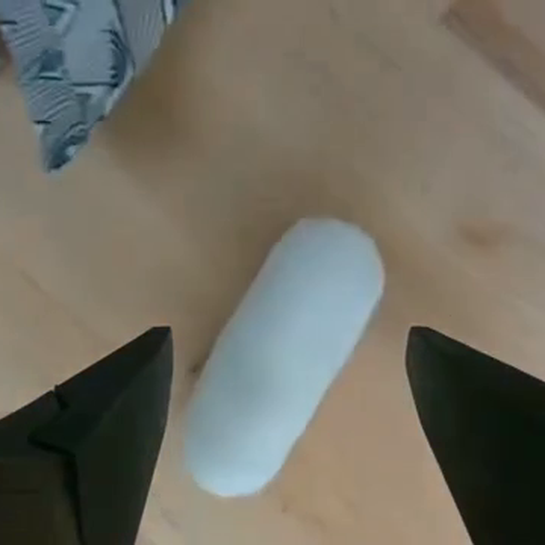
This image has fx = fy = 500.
<question>I need the length of the white roll-shaped cylinder at (279, 356). Use cm. Round it. Format: JSON</question>
<answer>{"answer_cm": 9}</answer>
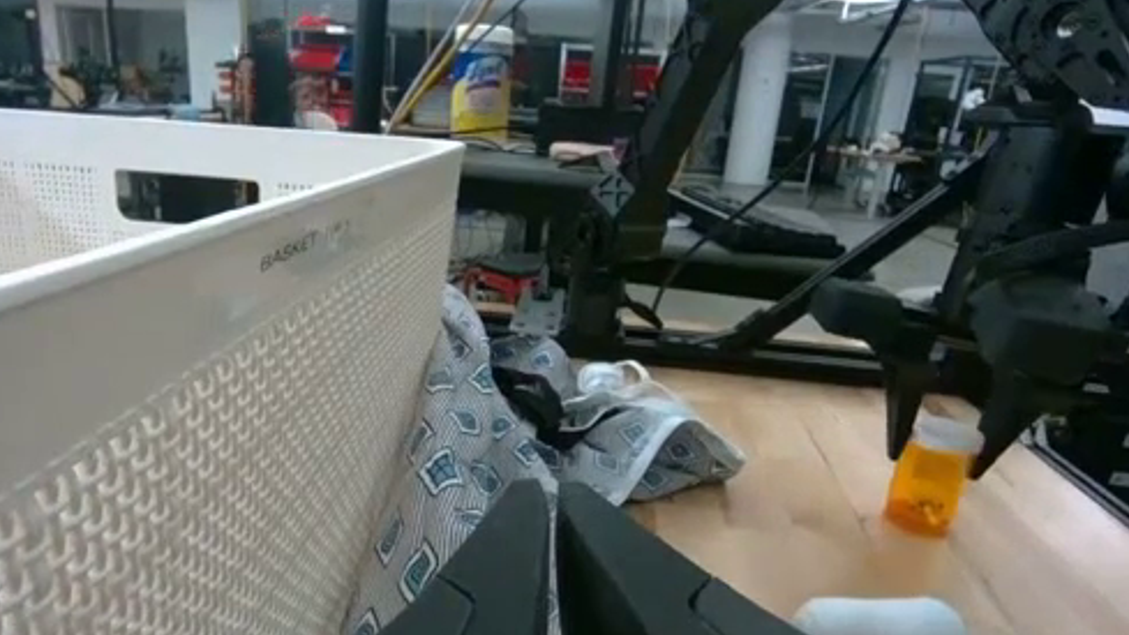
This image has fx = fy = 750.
<question>I need the length of the orange bottle at (931, 479). Use cm. Round it. Format: JSON</question>
<answer>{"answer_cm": 8}</answer>
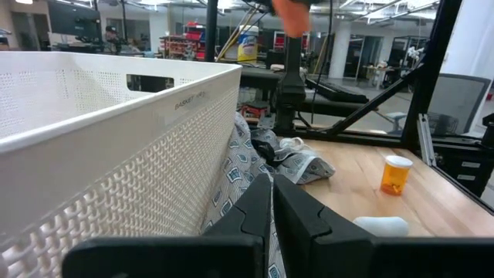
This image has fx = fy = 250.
<question>I need the length of the bottle at (396, 174). Use cm. Round it. Format: JSON</question>
<answer>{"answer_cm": 8}</answer>
